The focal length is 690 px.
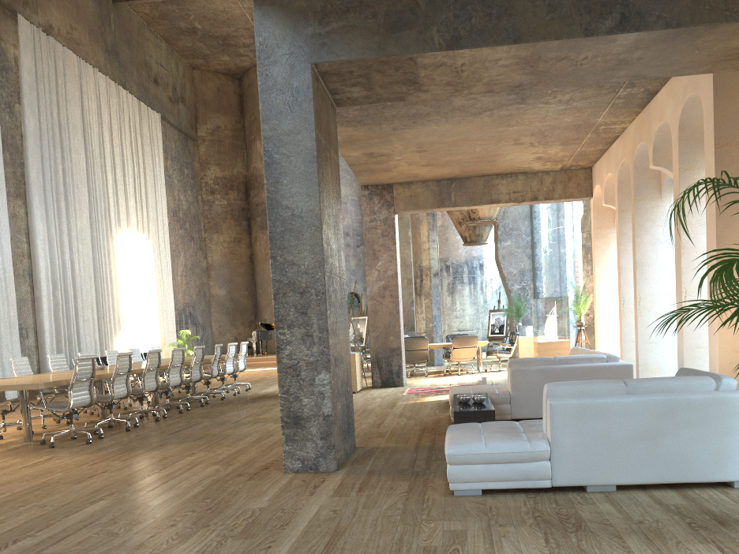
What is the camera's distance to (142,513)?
452cm

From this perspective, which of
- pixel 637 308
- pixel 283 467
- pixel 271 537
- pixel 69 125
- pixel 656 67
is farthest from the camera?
pixel 69 125

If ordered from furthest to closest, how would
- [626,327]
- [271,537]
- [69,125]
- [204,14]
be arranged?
[204,14] > [69,125] > [626,327] > [271,537]

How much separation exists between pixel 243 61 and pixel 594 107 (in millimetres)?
21005

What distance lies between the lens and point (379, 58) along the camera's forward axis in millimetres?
5748

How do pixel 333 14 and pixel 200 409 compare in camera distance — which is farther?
pixel 200 409

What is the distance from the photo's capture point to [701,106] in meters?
7.99

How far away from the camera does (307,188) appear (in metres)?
5.72

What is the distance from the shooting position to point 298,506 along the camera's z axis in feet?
14.7

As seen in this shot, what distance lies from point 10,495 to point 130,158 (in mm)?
17756

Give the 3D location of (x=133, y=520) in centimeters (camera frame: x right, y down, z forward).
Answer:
(-154, 157, 435)

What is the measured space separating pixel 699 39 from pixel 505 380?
27.7 ft

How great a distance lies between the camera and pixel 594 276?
1301 centimetres

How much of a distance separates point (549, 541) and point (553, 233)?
4338 centimetres

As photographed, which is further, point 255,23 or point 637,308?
point 637,308

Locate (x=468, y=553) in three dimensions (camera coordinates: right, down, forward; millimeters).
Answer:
(497, 1380, 3317)

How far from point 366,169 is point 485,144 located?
219 centimetres

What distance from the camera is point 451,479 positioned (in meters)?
4.49

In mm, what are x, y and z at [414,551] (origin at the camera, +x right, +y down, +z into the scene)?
(233, 1402, 3403)

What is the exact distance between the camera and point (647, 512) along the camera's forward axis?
3850mm

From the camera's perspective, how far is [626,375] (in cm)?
754

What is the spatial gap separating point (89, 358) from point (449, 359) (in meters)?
8.76

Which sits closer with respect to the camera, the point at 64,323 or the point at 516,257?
the point at 64,323
